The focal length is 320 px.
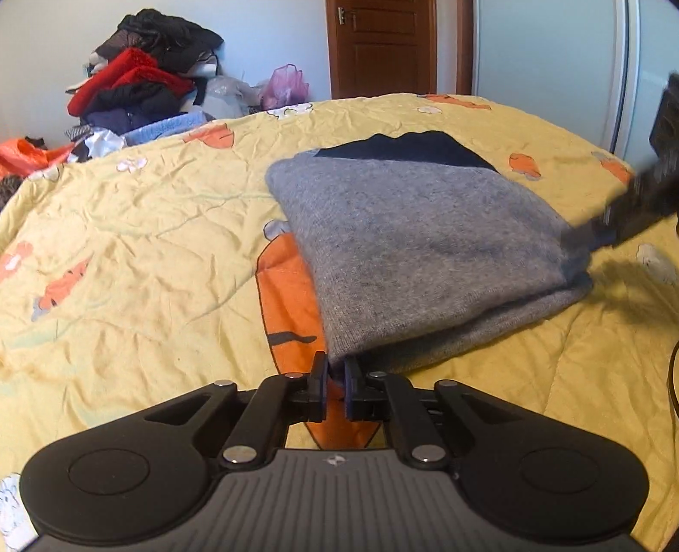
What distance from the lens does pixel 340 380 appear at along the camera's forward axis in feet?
0.444

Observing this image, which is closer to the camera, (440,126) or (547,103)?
(440,126)

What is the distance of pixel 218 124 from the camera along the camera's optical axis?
0.535m

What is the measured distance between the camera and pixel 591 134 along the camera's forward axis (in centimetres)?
79.7

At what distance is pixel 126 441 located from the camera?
5.3 cm

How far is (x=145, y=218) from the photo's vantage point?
295mm

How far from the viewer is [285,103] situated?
5.688ft

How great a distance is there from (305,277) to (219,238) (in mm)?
97

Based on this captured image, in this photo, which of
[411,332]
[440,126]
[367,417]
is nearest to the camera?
[367,417]

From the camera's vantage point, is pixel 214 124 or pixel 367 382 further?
pixel 214 124

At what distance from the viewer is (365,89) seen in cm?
209.4

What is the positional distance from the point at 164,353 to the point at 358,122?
468mm

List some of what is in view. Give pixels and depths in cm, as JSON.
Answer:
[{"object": "brown door", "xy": [381, 43], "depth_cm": 189.3}, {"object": "folded grey sweater", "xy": [417, 245], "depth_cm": 17.4}, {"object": "pale wardrobe", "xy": [546, 60], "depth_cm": 81.2}, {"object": "yellow bedspread", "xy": [125, 237], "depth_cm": 27.1}]

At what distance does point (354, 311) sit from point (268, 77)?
2228 millimetres

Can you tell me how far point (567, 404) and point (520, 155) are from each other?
0.368 meters

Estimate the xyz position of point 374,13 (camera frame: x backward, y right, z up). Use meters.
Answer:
(-1.724, 0.259, 1.874)

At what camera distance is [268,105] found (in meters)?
1.728

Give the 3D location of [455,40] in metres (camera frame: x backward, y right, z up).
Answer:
(-1.814, 0.874, 1.768)
